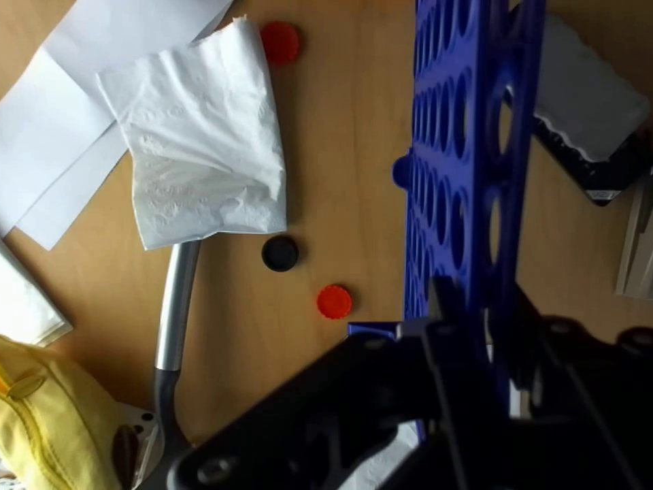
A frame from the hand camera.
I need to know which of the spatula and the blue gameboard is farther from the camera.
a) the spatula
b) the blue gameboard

a)

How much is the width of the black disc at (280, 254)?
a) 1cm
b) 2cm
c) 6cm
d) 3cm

d)

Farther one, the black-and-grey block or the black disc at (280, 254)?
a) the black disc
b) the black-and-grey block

a)

